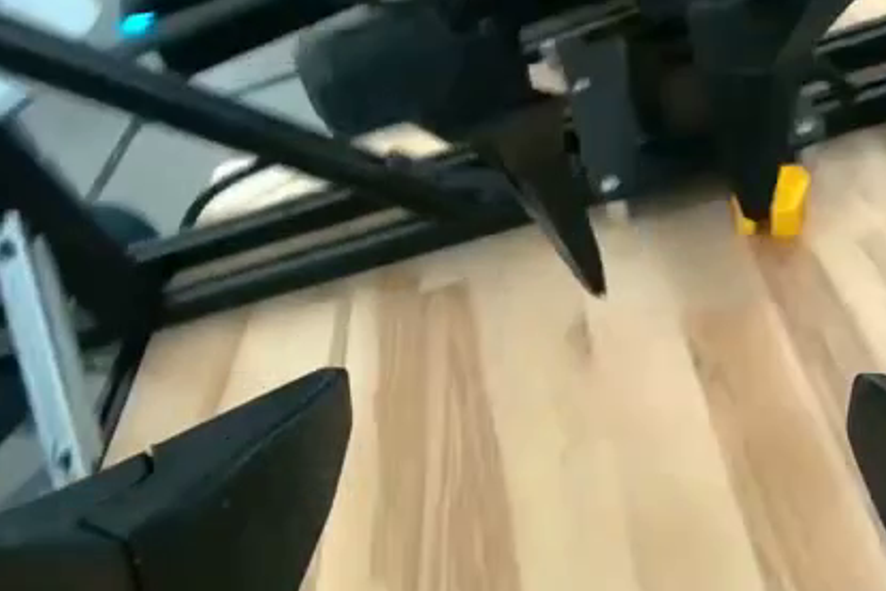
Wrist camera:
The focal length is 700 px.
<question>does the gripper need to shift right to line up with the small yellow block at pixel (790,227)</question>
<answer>yes</answer>
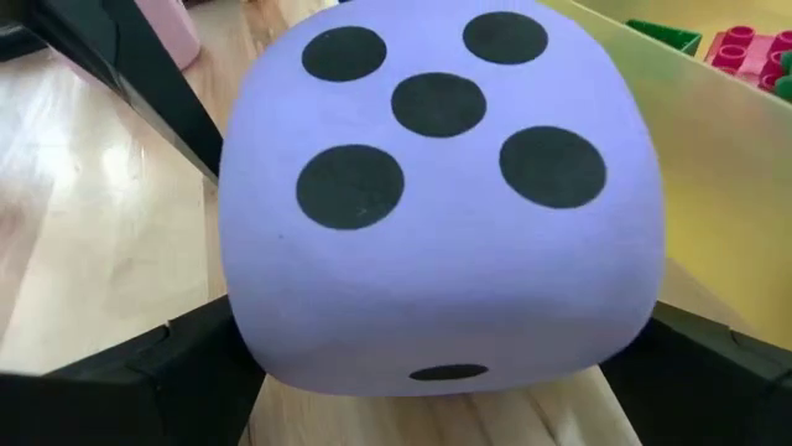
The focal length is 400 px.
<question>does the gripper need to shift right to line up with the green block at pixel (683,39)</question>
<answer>yes</answer>
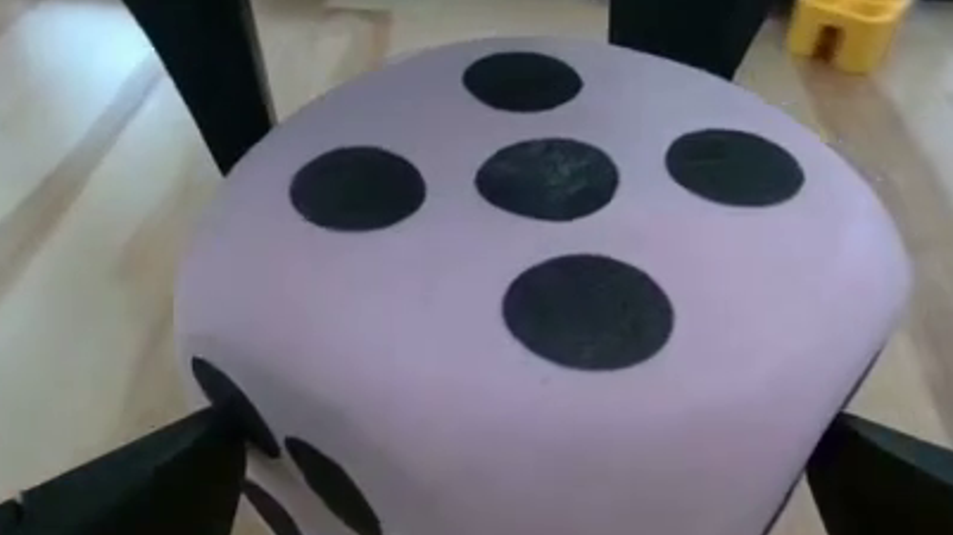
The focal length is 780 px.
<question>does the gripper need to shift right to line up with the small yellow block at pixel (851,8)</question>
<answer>yes</answer>
